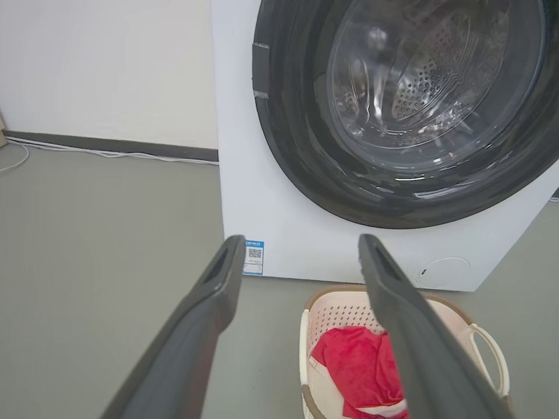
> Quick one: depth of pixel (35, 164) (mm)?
992 millimeters
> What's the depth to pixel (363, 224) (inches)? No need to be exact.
20 inches
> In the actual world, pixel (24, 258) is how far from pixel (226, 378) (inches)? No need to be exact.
22 inches
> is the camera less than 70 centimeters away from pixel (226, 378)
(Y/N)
Y
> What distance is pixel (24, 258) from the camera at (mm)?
688 millimeters
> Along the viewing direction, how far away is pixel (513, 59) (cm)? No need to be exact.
37 centimeters
